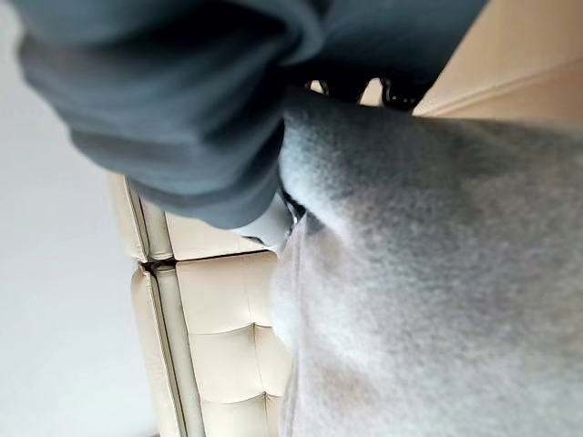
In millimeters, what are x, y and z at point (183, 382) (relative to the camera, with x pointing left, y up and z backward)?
(284, -443, -851)

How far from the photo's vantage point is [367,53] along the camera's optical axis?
66 millimetres

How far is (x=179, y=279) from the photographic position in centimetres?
80.0

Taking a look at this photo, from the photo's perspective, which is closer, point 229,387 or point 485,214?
point 485,214

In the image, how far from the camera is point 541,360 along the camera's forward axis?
2.86 inches

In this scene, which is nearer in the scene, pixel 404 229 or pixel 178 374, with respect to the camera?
pixel 404 229

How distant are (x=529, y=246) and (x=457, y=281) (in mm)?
21

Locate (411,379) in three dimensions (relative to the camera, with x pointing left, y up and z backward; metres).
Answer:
(-0.037, -0.041, -0.082)

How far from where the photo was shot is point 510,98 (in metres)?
0.29

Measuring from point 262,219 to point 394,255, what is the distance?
0.04m

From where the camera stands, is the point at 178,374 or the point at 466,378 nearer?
the point at 466,378

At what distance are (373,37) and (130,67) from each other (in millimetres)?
49

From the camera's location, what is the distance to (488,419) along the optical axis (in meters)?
0.07

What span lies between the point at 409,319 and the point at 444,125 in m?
0.06

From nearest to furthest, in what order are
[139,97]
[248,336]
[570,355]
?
[139,97] → [570,355] → [248,336]

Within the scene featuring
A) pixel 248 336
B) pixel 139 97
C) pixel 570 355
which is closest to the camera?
pixel 139 97

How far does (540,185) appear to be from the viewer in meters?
0.08

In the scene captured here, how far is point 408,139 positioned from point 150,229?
0.82 metres

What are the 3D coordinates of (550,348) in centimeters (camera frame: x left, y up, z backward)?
(-6.9, -2.9, -7.3)

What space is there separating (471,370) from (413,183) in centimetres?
5.2

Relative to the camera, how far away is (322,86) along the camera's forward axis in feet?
0.26

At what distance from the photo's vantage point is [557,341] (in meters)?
0.07

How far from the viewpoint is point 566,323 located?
0.240 ft
